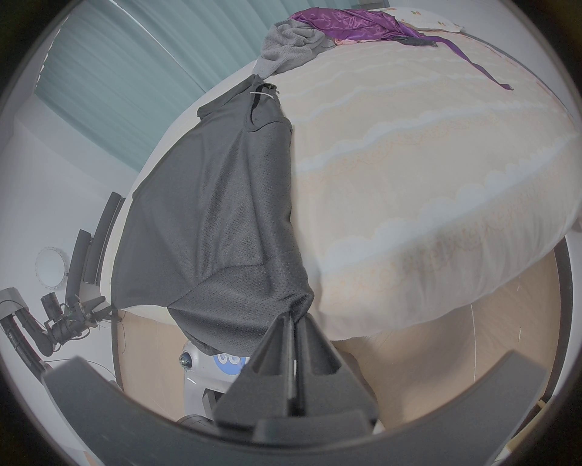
what's the real distance point (412, 318) to point (408, 118)
Tell me briefly.
Just about 6.0 inches.
How much distance lies between point (414, 337) and point (263, 276), point to point? Tell me briefly.
Best guess: 19.2 inches.
How far apart, point to point, are point (397, 171) and point (232, 183)? Tell me briefly.
Around 5.5 inches, point to point.
Report the depth value at point (412, 318). Tell me briefly.
Estimated at 2.8 inches.
